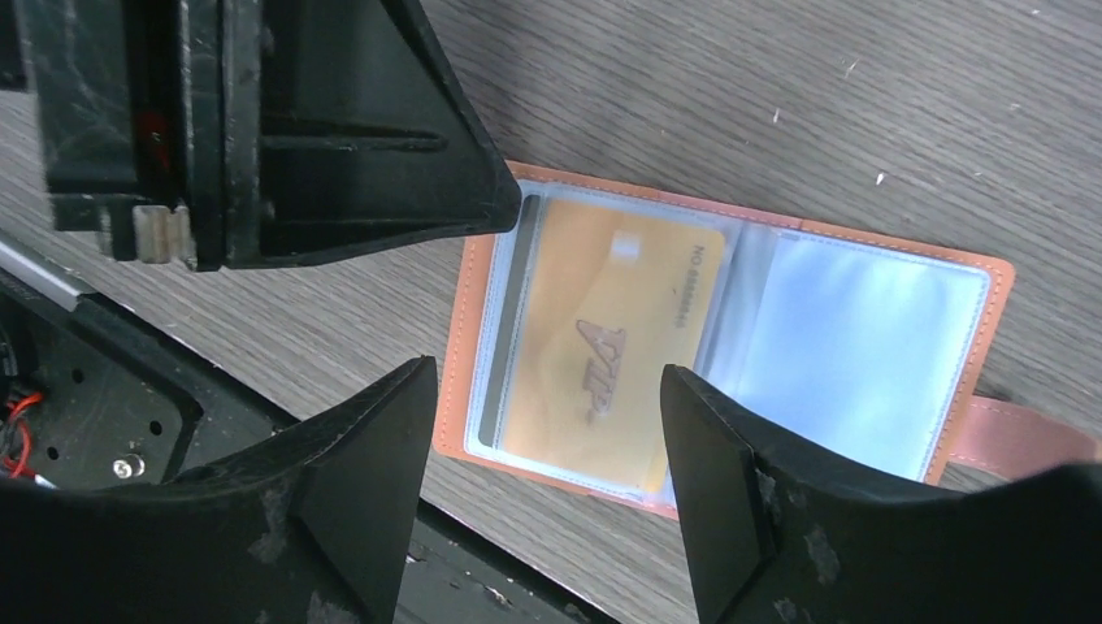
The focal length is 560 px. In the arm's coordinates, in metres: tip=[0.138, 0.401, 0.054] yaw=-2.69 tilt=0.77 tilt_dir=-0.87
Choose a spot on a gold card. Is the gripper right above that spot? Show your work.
Gold card: pixel (625, 269)
Spot straight below the gripper: (571, 350)
Gap right in the picture ~ 0.018 m
Gap up in the picture ~ 0.027 m
Picture right, in the arm's axes = (cos(yaw), sin(yaw)) = (cos(-2.69), sin(-2.69)) = (-0.900, -0.436)
Picture up, in the arm's axes = (-sin(yaw), cos(yaw)) = (0.436, -0.900)
Move = gap right * picture right + gap up * picture up = 0.018 * (-0.900, -0.436) + 0.027 * (0.436, -0.900) = (-0.004, -0.032) m
Goal = tip + move = (0.138, 0.401) + (-0.004, -0.032) = (0.134, 0.369) m
Distance to move = sqrt((-0.004)**2 + (-0.032)**2) = 0.032 m
Lined up (within 0.02 m)? 0.032 >= 0.02, so no
